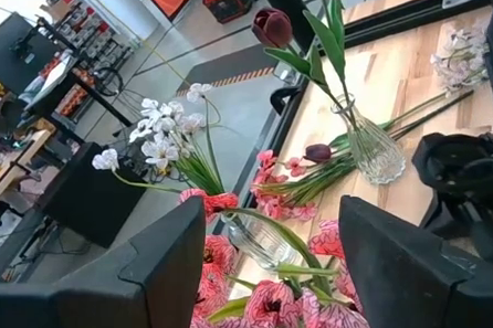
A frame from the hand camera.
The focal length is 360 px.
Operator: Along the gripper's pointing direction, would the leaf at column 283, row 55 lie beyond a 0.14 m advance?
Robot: Yes
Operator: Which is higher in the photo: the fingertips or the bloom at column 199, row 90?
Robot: The bloom at column 199, row 90
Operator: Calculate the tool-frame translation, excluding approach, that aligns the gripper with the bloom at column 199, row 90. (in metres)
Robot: Left 0.067 m, then down 0.036 m
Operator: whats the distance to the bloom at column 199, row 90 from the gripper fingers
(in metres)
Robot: 0.391 m
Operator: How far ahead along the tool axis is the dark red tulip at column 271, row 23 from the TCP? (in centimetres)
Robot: 24.0 cm
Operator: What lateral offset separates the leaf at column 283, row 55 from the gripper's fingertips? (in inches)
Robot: Right 1.3 in
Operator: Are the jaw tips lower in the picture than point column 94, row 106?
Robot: Yes
